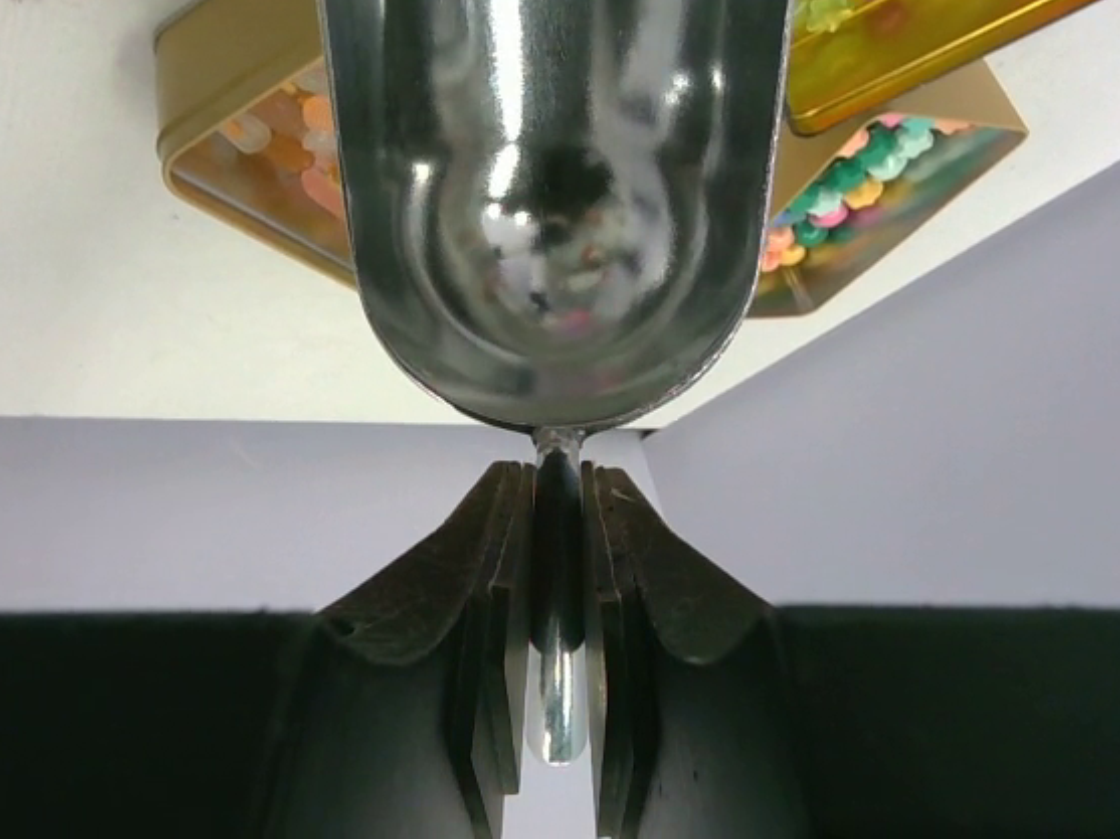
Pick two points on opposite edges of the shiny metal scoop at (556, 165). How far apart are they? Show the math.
Actual size: about 5.9 cm
Opposite edges: (342, 165), (771, 165)
Size in the image = 771 - 342 = 429 px
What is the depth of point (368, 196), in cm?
10.9
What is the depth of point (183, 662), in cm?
3.1
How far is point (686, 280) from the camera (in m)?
0.114
